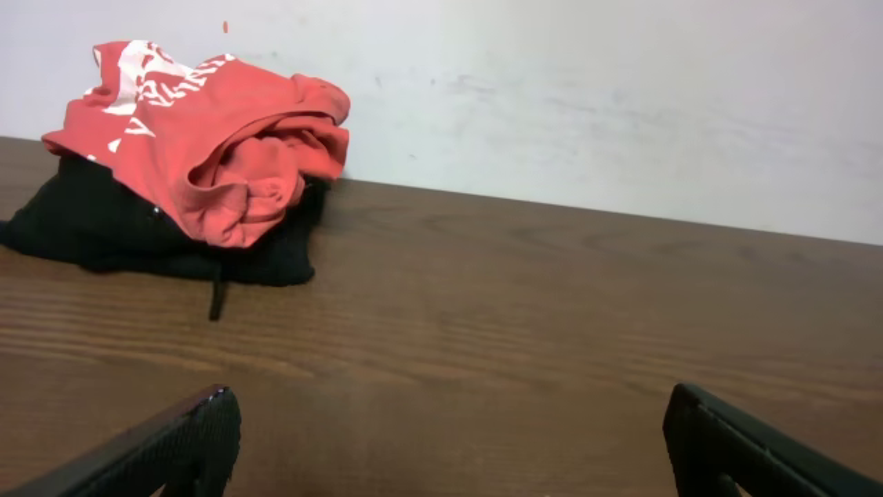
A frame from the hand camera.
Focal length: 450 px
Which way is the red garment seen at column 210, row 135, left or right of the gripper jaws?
Left
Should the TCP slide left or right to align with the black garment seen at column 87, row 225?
Left
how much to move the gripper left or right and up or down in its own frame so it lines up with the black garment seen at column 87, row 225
268 mm left, 59 mm down
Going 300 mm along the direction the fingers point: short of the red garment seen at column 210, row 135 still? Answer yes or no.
No
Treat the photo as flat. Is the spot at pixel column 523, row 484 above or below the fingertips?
Below
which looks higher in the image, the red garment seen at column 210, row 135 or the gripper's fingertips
The red garment seen at column 210, row 135
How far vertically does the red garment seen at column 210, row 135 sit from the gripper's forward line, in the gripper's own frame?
3 mm up
